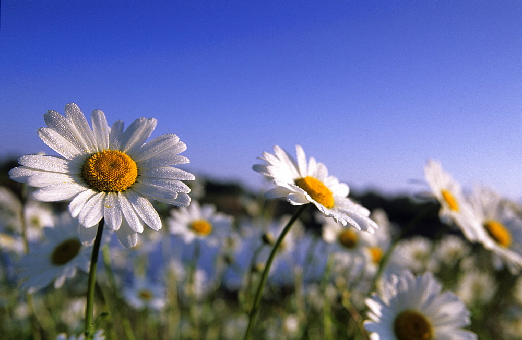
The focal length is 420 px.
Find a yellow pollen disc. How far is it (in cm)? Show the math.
Location: (110, 171)
Endpoints: (83, 170), (137, 171)
Size in pixels = √((137 − 83)² + (171 − 170)²) = 54 px
Physical size ≈ 1.7 cm
Distance = focal length × physical size / size in pixels = 420 × 1.7 / 54 = 13.2 cm
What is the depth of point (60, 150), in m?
0.126
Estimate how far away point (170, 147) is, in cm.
13.4
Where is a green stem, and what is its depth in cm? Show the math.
Location: (92, 283)
Endpoints: (86, 337), (102, 218)
Size in pixels = √((102 − 86)² + (337 − 218)²) = 120 px
Physical size ≈ 3.3 cm
Distance = focal length × physical size / size in pixels = 420 × 3.3 / 120 = 11.6 cm
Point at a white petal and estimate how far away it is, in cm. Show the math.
Location: (49, 164)
Endpoints: (18, 158), (81, 169)
Size in pixels = √((81 − 18)² + (169 − 158)²) = 64 px
Physical size ≈ 1.8 cm
Distance = focal length × physical size / size in pixels = 420 × 1.8 / 64 = 11.8 cm
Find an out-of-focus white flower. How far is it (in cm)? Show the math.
Location: (312, 187)
Endpoints: (262, 156), (377, 227)
Size in pixels = √((377 − 262)² + (227 − 156)²) = 135 px
Physical size ≈ 4.7 cm
Distance = focal length × physical size / size in pixels = 420 × 4.7 / 135 = 14.6 cm
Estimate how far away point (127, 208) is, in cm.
12.2
